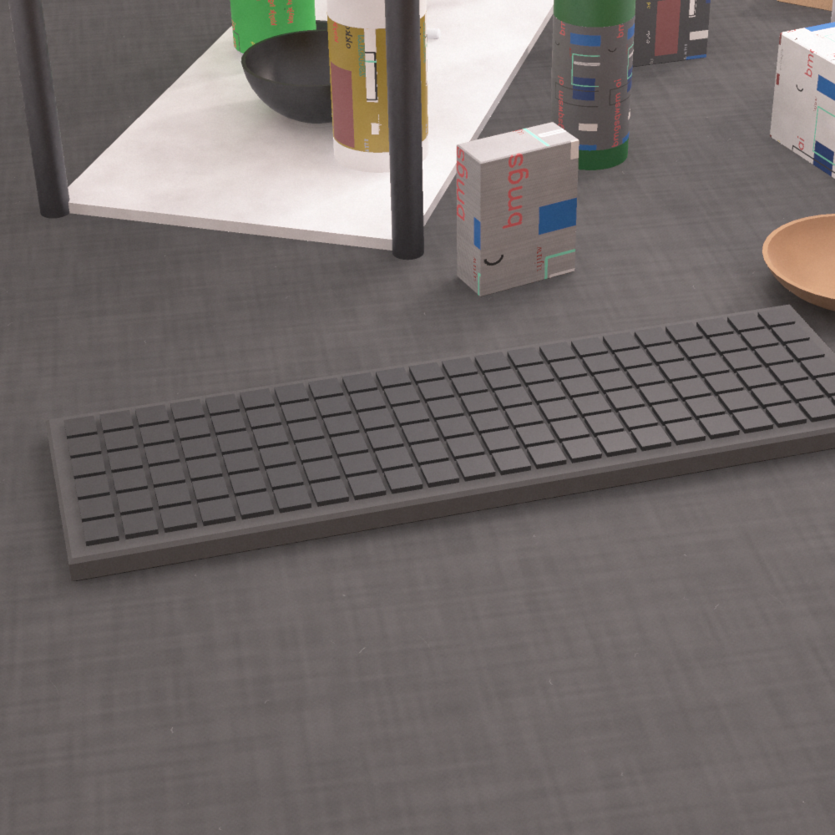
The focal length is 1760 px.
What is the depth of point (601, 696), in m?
0.770
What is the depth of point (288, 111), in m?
1.253
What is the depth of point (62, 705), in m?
0.772
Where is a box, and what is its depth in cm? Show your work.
Position in the image: (516, 208)
Edge pixels: (517, 130), (518, 286)
Apparent span = √((518 − 517)² + (286 − 130)²) = 156 px
True span ≈ 9.5 cm
Depth = focal length × true span ÷ apparent span = 1760 × 9.5 ÷ 156 = 107.2 cm
